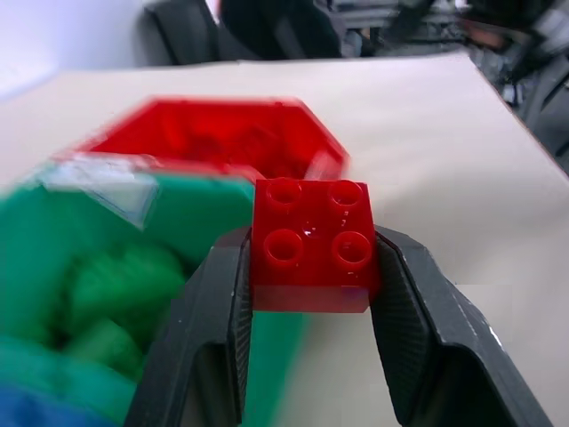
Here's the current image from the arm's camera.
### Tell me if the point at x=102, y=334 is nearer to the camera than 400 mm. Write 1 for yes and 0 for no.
1

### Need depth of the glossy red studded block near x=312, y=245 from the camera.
The distance from the camera to the glossy red studded block near x=312, y=245 is 91 mm.

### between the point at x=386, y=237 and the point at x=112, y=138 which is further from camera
Comparing the point at x=112, y=138 and the point at x=386, y=237, the more distant object is the point at x=112, y=138.

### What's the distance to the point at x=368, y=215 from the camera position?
The point at x=368, y=215 appears at a camera distance of 95 mm.

